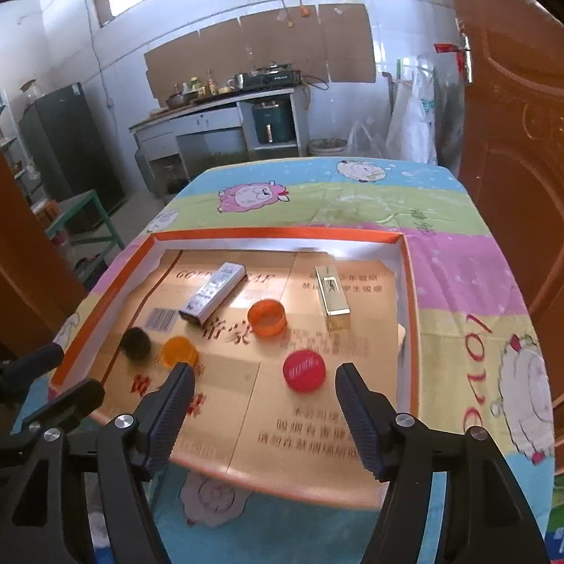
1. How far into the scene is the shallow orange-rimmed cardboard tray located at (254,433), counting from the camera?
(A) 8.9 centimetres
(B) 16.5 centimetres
(B) 16.5 centimetres
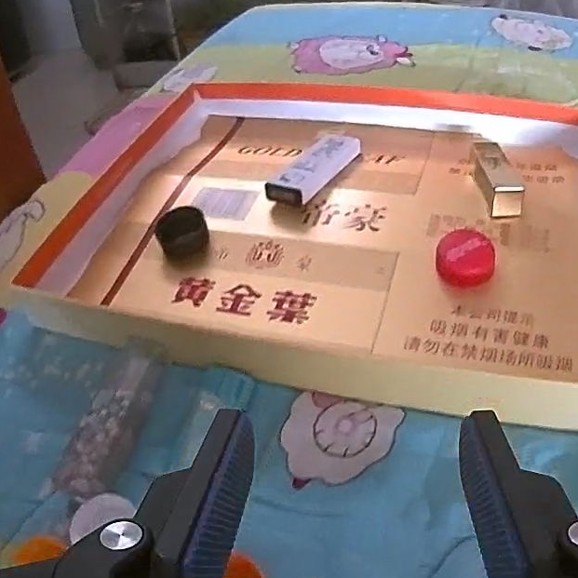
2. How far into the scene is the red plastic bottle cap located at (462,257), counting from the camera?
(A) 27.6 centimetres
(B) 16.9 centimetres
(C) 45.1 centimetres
(A) 27.6 centimetres
